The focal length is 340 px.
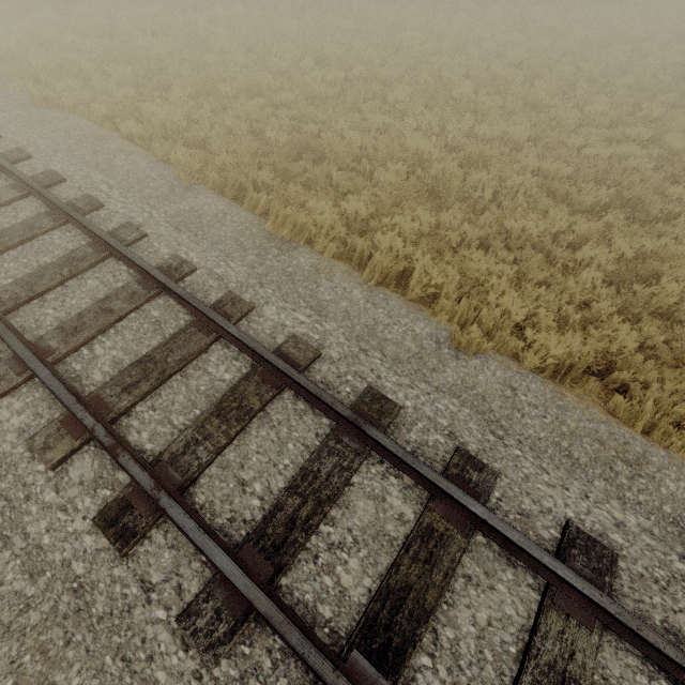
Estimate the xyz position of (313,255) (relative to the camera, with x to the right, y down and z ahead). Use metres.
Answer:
(-0.45, -1.32, 5.20)

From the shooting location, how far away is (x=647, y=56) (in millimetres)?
12594

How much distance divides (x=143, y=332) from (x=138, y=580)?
250 cm

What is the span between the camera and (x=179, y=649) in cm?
246

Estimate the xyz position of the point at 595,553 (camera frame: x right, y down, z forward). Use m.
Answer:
(2.13, 1.78, 2.88)

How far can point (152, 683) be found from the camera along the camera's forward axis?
7.78ft

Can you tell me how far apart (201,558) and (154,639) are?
0.55 meters

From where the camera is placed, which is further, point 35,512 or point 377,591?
point 35,512

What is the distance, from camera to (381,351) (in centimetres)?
420

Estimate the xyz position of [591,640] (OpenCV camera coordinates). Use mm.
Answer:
(1856, 2223, 2555)

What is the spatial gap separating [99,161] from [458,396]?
7.42 metres

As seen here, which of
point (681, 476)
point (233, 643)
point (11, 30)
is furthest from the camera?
point (11, 30)

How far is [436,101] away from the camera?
9656 millimetres

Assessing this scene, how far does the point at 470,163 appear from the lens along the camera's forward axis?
7867mm

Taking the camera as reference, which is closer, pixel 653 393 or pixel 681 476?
pixel 681 476

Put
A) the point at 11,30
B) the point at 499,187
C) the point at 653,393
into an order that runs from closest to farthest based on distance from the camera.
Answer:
the point at 653,393
the point at 499,187
the point at 11,30

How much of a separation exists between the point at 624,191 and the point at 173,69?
11520 mm

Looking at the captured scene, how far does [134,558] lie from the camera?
275cm

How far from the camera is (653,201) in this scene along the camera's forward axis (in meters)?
6.45

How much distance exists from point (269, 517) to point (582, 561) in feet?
8.67

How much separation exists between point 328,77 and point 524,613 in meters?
11.8

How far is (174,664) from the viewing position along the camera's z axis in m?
2.41

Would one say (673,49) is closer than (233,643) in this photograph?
No
